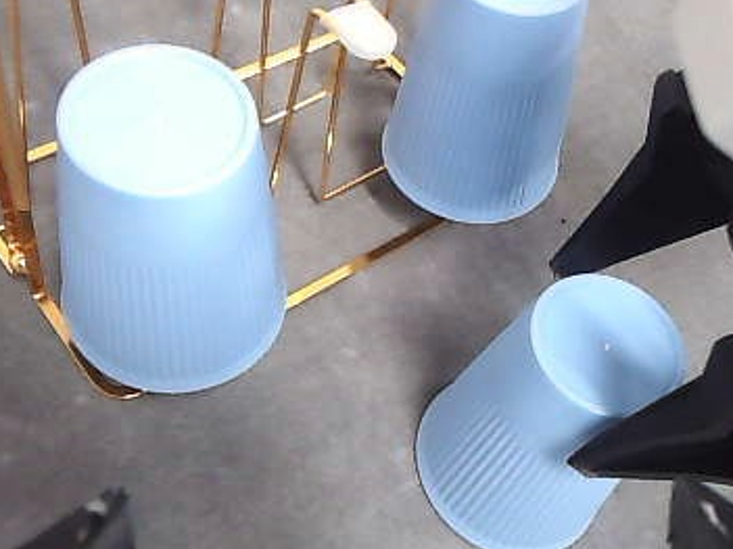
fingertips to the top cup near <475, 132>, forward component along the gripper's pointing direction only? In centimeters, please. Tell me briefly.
It's 27.8 cm.
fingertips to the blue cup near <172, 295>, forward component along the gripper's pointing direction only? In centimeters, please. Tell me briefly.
It's 17.4 cm.
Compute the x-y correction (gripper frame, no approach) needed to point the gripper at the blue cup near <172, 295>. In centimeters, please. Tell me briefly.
It's 7.4 cm left and 3.7 cm down.
